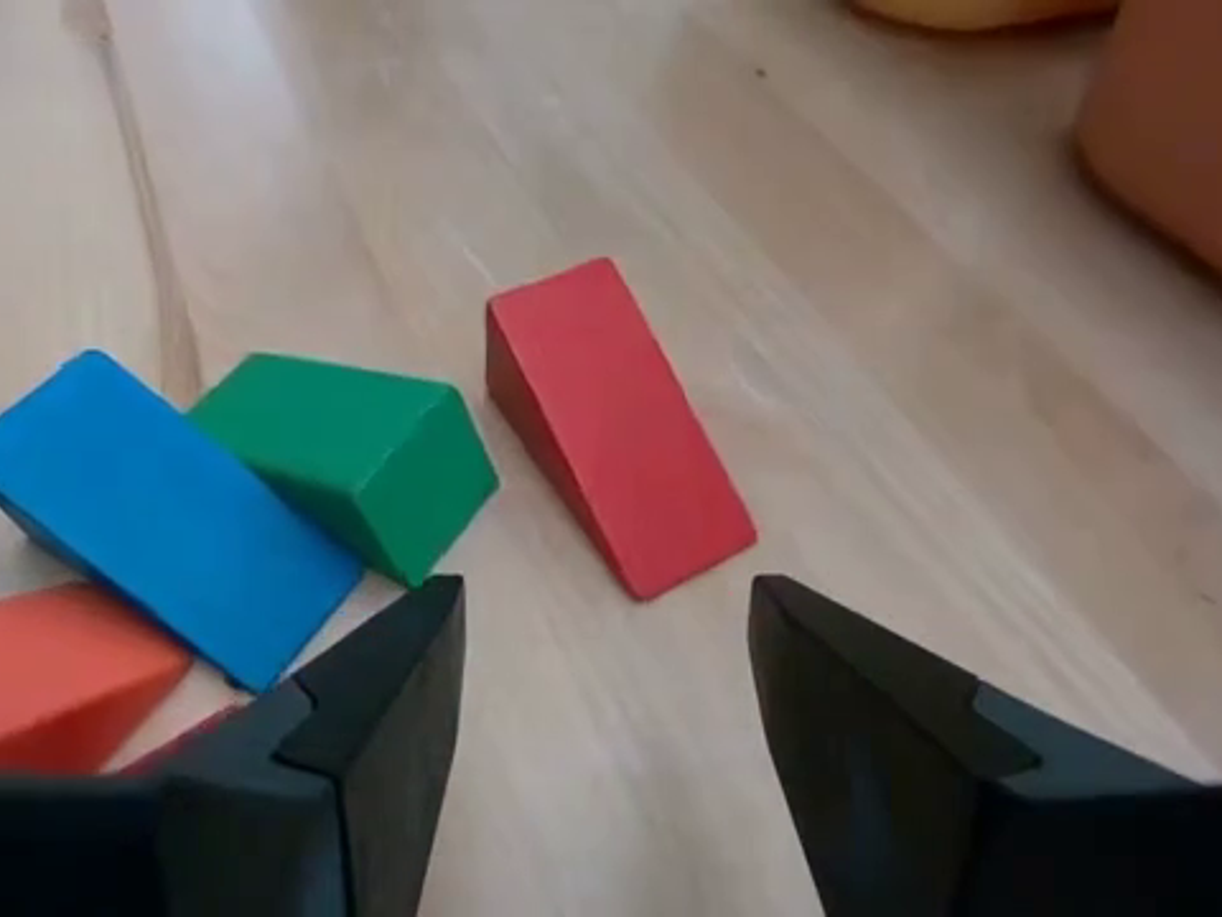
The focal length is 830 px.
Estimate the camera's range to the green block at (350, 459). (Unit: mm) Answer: Around 143 millimetres
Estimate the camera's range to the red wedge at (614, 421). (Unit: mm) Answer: Around 159 millimetres
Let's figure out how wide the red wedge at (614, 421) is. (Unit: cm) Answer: Around 3.3 centimetres
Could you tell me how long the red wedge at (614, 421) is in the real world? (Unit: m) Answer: Around 0.065 metres
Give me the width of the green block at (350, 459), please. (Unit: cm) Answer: Around 3.1 centimetres
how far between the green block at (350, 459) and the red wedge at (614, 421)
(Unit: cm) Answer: Around 5.0 centimetres
